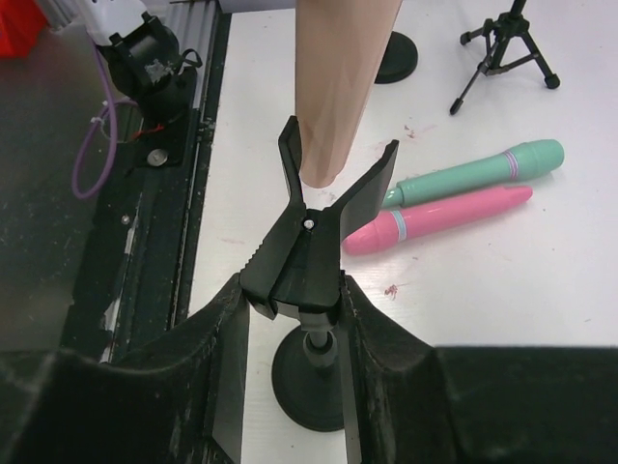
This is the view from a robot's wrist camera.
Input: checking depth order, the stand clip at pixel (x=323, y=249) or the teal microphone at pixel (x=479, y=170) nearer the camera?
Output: the stand clip
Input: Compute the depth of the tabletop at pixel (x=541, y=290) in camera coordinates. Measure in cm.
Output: Roughly 41.4 cm.
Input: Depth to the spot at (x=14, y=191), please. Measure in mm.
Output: Roughly 537 mm from the viewpoint.
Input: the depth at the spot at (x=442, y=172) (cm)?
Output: I'd estimate 45.8 cm.
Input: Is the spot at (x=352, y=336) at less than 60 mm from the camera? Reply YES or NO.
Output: NO.
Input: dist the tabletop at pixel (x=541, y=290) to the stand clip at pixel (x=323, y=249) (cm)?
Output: Around 37.4 cm, point to point.
